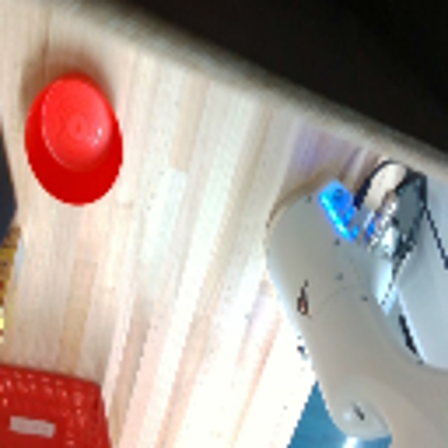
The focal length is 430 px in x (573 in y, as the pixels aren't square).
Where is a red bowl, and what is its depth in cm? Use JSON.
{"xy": [75, 138], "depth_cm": 58.6}
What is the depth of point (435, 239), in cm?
65.2
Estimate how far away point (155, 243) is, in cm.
66.7
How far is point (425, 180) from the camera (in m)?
0.660
